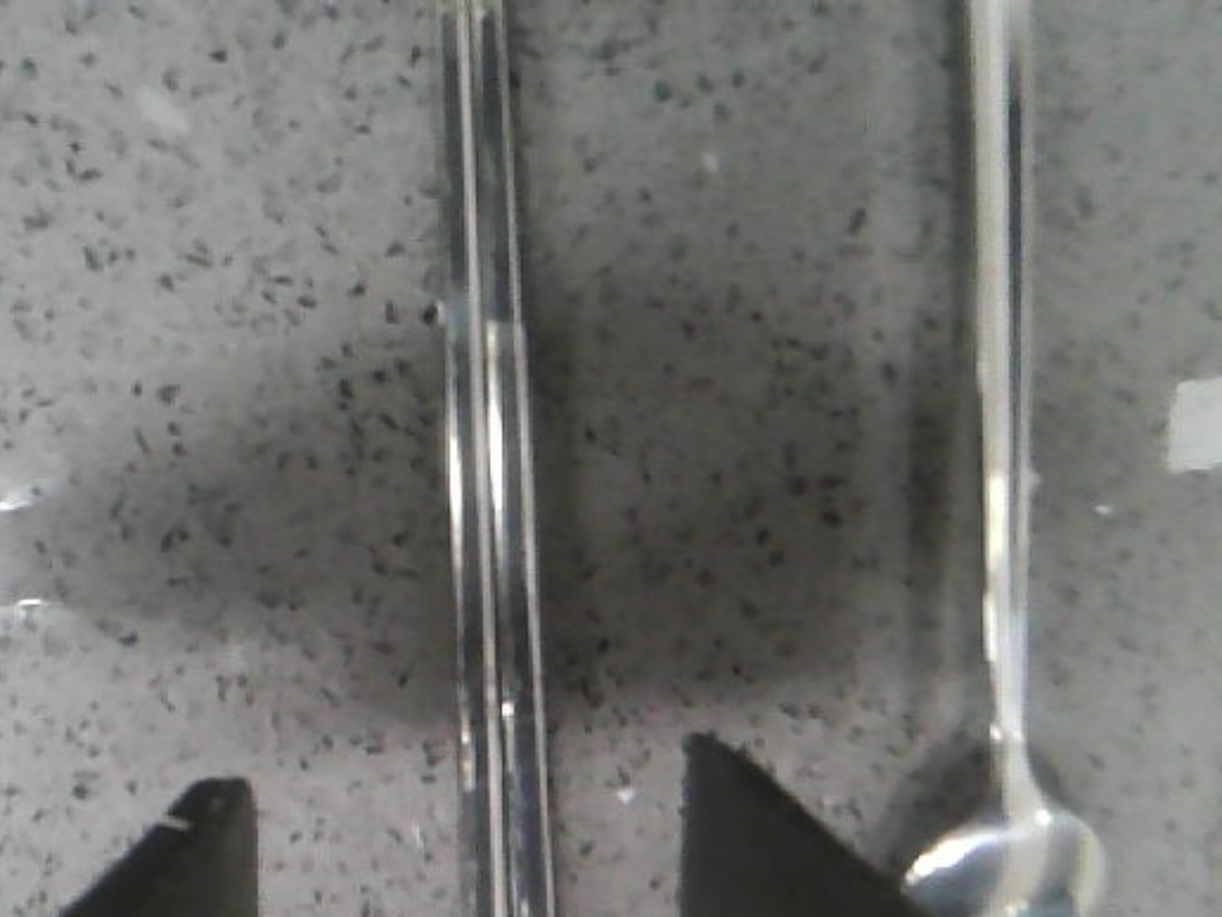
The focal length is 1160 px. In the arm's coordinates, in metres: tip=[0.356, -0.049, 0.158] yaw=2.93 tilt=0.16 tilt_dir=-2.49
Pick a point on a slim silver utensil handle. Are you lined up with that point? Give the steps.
Slim silver utensil handle: at (1014, 496)
Spot straight below the gripper: (446, 697)
Error right in the image ≈ 0.080 m
Error up in the image ≈ 0.025 m
Image right, in the arm's axes = (cos(yaw), sin(yaw)) = (cos(2.93), sin(2.93)) = (-0.978, 0.210)
Image up, in the arm's axes = (-sin(yaw), cos(yaw)) = (-0.210, -0.978)
Move = error right × image right + error up × image up = 0.080 × (-0.978, 0.210) + 0.025 × (-0.210, -0.978) = (-0.083, -0.008) m
Goal = tip + move = (0.356, -0.049) + (-0.083, -0.008) = (0.273, -0.057) m
Distance to move = √((-0.083)² + (-0.008)²) = 0.083 m
Lined up (within 0.02 m)? 0.083 ≥ 0.02, so no
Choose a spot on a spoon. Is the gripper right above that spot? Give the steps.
Spoon: at (1014, 877)
Spot straight below the gripper: (446, 697)
Error right in the image ≈ 0.085 m
Error up in the image ≈ -0.034 m
Image right, in the arm's axes = (cos(yaw), sin(yaw)) = (cos(2.93), sin(2.93)) = (-0.978, 0.210)
Image up, in the arm's axes = (-sin(yaw), cos(yaw)) = (-0.210, -0.978)
Move = error right × image right + error up × image up = 0.085 × (-0.978, 0.210) + (-0.034) × (-0.210, -0.978) = (-0.076, 0.051) m
Goal = tip + move = (0.356, -0.049) + (-0.076, 0.051) = (0.280, 0.002) m
Distance to move = √((-0.076)² + 0.051²) = 0.092 m
Lined up (within 0.02 m)? 0.092 ≥ 0.02, so no
